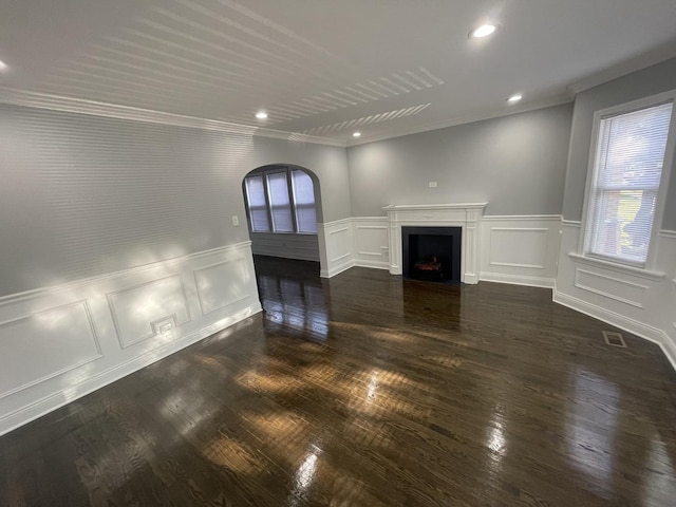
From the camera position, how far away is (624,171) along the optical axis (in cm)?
282

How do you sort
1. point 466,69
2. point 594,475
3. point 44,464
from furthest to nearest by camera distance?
point 466,69 > point 44,464 > point 594,475

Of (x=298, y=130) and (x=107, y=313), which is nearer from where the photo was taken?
(x=107, y=313)

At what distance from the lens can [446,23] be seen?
168cm

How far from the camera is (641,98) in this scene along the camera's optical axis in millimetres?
2562

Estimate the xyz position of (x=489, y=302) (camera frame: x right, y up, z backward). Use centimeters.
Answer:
(202, -65, -376)

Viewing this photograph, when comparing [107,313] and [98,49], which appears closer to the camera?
[98,49]

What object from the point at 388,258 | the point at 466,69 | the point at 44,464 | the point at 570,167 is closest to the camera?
the point at 44,464

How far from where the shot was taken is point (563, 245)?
354cm

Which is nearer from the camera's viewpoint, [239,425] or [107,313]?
[239,425]

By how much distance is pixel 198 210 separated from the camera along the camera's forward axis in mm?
3299

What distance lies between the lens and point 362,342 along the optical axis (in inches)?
119

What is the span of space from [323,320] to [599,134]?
366 centimetres

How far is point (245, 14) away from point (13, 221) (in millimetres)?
2316

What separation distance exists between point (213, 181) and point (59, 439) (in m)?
2.67

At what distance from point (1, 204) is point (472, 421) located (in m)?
3.72

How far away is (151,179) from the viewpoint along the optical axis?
9.44 ft

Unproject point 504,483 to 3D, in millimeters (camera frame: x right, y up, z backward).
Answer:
(899, -1241, -1525)

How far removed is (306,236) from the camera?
253 inches

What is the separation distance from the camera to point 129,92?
2.29 metres

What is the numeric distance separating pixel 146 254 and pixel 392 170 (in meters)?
3.92

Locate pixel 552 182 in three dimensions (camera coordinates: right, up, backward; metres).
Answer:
(2.88, 0.96, -3.79)

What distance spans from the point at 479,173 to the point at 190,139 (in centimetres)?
395
